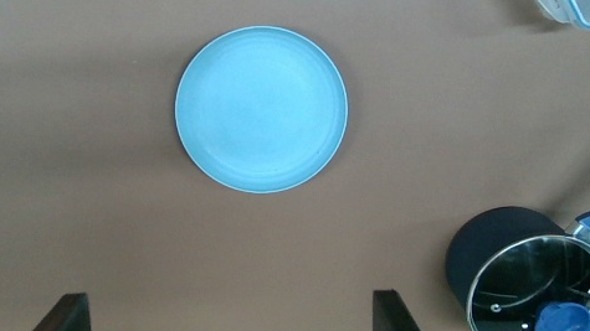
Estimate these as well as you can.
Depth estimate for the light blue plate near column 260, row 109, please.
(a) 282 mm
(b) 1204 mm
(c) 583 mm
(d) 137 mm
(c)
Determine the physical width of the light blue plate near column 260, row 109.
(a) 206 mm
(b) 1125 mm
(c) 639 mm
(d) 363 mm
(a)
